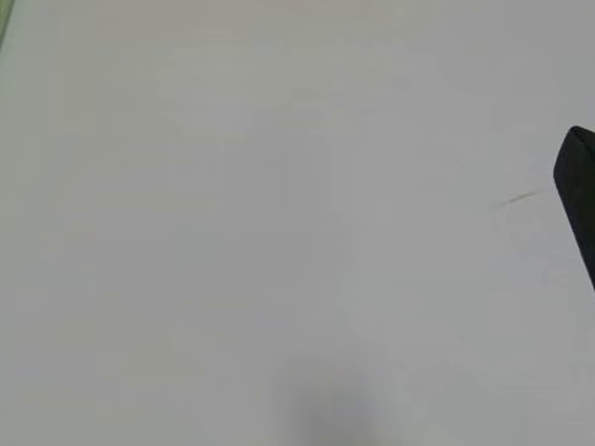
**Which object has the greater depth, pixel <369, 371> or the table at <311, 111>? Tell me briefly.**
The table at <311, 111>, I'd say.

**Which object has the greater depth, pixel <316, 82> or pixel <240, 440>? Tell me briefly.**
Pixel <316, 82>, I'd say.

**Which object has the greater depth, pixel <261, 85> or pixel <498, 333>? Tell me briefly.**
Pixel <261, 85>, I'd say.

**Which object has the greater depth, pixel <498, 393> or pixel <208, 193>? Tell me briefly.**
Pixel <208, 193>, I'd say.

**Measure the straight-line distance from pixel <498, 393> to the table at <311, 111>. Tell me briefly.**
~5.1 inches

**Find the real distance, not the image one, between pixel <261, 85> and pixel <316, 82>. Tell me briefly.**
Around 0.9 inches.

